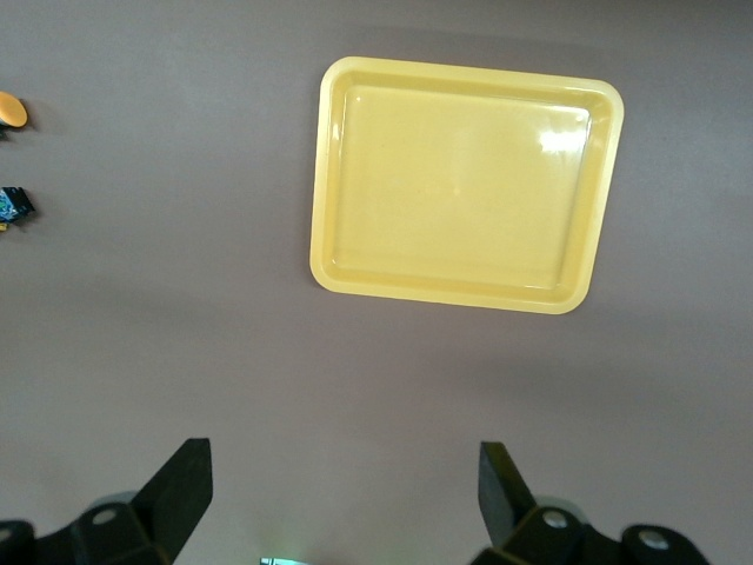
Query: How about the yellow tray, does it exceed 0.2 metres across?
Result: Yes
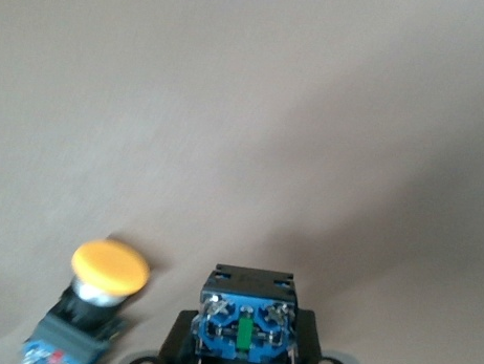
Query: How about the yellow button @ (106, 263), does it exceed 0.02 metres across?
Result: Yes
